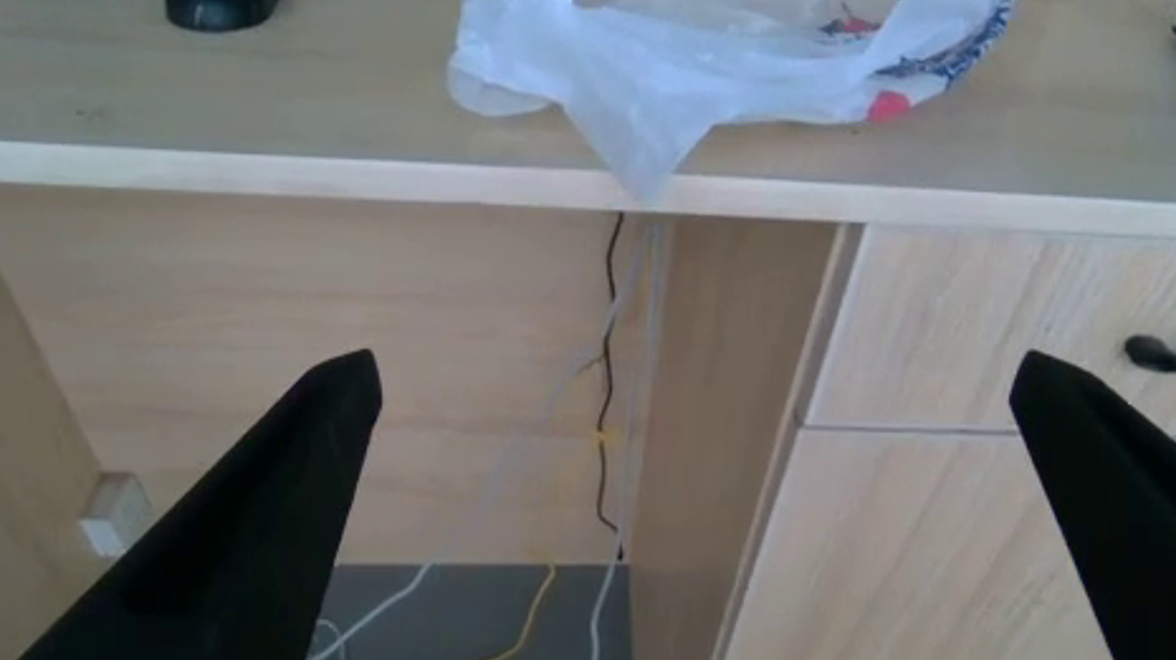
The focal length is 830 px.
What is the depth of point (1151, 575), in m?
0.10
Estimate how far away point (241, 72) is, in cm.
37.2
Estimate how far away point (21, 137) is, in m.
0.31
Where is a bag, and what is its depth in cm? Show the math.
Location: (848, 51)
Opposite edges: (448, 69), (967, 69)
Size in pixels = 967 - 448 = 519 px
True size ≈ 21.5 cm
Distance from the camera = focal length × true size / size in pixels = 830 × 21.5 / 519 = 34.4 cm
